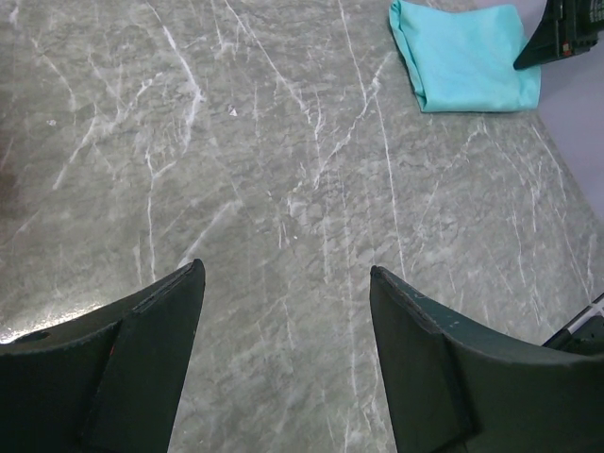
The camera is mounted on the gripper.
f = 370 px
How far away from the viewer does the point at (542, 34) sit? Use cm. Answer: The depth is 57cm.
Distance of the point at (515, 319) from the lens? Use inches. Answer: Depth: 20in.
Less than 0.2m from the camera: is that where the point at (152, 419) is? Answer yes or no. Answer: yes
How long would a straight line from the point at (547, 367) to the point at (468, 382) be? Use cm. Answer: Around 2cm, point to point.
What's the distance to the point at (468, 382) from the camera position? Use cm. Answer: Somewhere near 6cm.
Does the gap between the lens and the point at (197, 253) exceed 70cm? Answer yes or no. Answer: no
